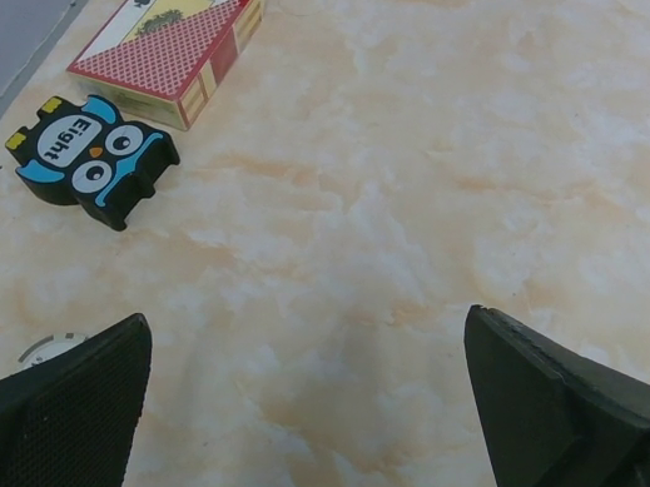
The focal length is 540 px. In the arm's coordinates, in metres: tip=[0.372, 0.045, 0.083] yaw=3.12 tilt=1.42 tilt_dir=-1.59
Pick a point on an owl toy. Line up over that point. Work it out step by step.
Owl toy: pixel (93, 158)
Going straight down, the gripper lands at: (321, 396)
Offset right in the image ~ -0.101 m
Offset up in the image ~ 0.101 m
Image right, in the arm's axes = (cos(yaw), sin(yaw)) = (cos(3.12), sin(3.12)) = (-1.000, 0.022)
Image up, in the arm's axes = (-sin(yaw), cos(yaw)) = (-0.022, -1.000)
Move = offset right * image right + offset up * image up = -0.101 * (-1.000, 0.022) + 0.101 * (-0.022, -1.000) = (0.099, -0.103) m
New position = tip + move = (0.372, 0.045) + (0.099, -0.103) = (0.471, -0.058) m
Distance to move = sqrt(0.099**2 + (-0.103)**2) = 0.143 m
Already lined up (within 0.02 m)? 0.143 >= 0.02, so no
